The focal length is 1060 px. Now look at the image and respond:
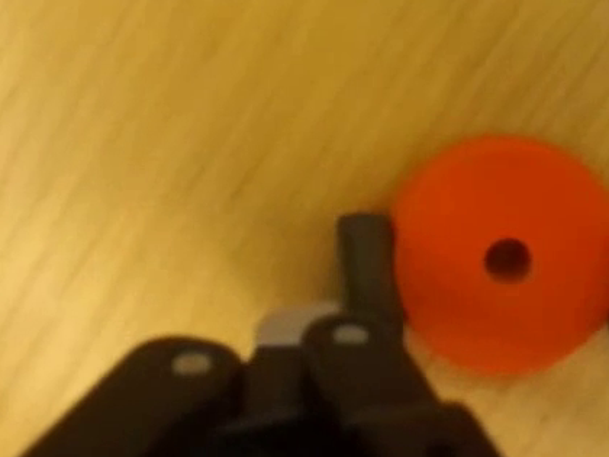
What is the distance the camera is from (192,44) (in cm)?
16.7

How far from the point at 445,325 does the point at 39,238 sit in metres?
0.07

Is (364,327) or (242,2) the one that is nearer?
(364,327)

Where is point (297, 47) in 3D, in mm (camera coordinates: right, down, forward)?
(-1, -29, 167)

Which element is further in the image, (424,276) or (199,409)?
(424,276)

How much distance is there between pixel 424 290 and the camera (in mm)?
159

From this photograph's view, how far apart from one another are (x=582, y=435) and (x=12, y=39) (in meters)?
0.11

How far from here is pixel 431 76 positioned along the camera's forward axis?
16.8 cm

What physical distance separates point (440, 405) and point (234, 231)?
0.242 ft

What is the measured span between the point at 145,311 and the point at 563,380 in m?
0.07

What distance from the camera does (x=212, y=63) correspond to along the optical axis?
0.17 meters

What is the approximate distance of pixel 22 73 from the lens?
0.17m

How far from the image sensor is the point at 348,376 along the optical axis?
11.8cm

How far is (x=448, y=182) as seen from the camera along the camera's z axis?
6.11 inches

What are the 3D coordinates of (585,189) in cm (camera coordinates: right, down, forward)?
(4.1, -0.6, 15.6)

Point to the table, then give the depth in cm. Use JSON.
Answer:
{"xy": [7, 18], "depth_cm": 16.6}

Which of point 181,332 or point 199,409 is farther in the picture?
point 181,332

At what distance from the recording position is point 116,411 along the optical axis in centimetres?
11.1
